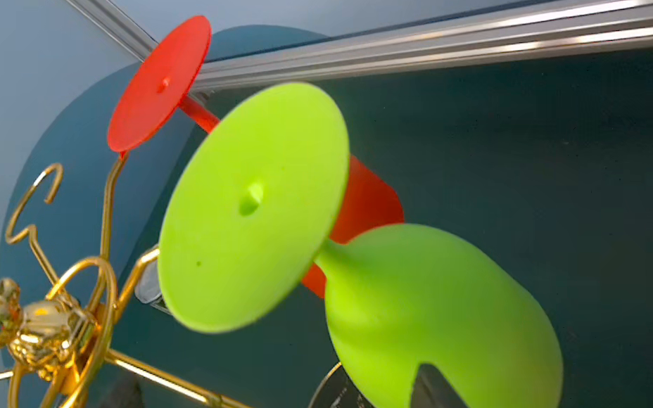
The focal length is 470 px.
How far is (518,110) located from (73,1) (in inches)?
25.89

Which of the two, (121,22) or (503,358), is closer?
(503,358)

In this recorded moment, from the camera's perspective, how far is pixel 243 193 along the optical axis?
0.494 ft

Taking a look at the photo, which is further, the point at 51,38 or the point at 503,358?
the point at 51,38

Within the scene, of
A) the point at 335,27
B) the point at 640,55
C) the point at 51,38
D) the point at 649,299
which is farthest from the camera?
the point at 51,38

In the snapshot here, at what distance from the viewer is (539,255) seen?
0.407 meters

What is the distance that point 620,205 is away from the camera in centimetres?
38.9

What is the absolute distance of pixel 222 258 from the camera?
142 millimetres

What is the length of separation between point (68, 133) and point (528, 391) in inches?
28.66

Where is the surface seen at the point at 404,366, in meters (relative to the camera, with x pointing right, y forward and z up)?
(0.026, 0.187, -0.052)

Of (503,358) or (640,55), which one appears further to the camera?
(640,55)

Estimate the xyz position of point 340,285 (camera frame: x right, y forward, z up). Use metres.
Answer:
(0.004, 0.180, -0.026)

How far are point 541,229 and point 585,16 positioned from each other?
0.519 ft

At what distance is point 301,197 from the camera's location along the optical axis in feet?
0.433

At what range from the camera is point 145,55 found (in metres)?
0.776

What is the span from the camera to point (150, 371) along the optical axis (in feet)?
0.693

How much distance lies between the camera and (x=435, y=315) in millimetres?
186

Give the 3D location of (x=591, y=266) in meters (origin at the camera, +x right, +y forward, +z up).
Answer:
(0.188, 0.384, -0.038)

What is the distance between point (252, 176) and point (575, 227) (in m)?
0.327

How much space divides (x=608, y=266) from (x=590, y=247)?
0.017m

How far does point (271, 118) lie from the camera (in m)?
0.156

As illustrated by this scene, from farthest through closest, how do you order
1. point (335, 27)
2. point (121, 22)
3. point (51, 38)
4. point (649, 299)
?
point (121, 22) > point (51, 38) > point (335, 27) > point (649, 299)
